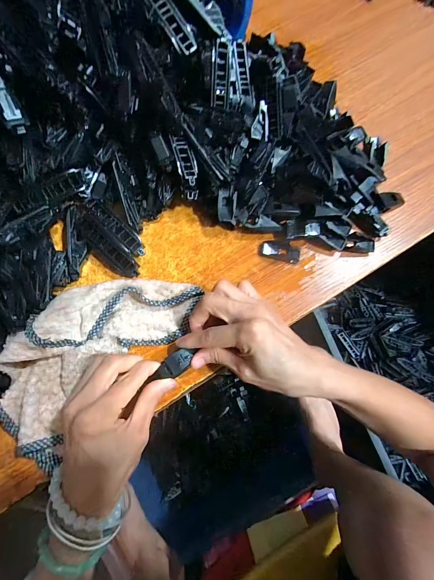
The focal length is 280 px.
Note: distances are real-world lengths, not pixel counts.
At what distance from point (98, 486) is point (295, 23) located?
0.566 meters

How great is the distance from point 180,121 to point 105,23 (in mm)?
89

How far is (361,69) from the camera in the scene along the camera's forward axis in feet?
1.169

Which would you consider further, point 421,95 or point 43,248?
point 421,95

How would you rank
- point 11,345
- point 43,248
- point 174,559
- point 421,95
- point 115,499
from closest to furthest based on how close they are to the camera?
1. point 115,499
2. point 11,345
3. point 43,248
4. point 421,95
5. point 174,559

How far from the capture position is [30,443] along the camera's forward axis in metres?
0.231

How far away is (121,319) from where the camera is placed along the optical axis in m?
0.264

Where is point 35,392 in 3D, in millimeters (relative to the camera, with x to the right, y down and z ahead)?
(-161, 91, 247)

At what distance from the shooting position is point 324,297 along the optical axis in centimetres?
29.3

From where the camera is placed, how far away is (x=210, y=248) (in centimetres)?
30.2

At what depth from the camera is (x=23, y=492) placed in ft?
0.808

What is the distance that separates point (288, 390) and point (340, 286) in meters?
0.133

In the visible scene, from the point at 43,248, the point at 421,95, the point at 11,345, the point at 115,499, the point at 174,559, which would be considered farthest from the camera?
the point at 174,559

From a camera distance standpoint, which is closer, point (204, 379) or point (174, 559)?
point (204, 379)

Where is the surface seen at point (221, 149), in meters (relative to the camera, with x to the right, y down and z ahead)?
(0.004, -0.139, 0.276)

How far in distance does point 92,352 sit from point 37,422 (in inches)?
2.84

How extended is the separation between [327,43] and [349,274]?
1.040 ft

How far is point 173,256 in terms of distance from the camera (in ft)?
0.977

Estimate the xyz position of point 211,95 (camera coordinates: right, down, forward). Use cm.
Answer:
(-0.6, -19.8, 28.4)

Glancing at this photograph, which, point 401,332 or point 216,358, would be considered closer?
point 216,358

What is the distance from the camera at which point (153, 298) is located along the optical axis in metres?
0.282

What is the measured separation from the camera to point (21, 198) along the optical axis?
265mm

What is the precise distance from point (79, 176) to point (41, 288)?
4.48 inches
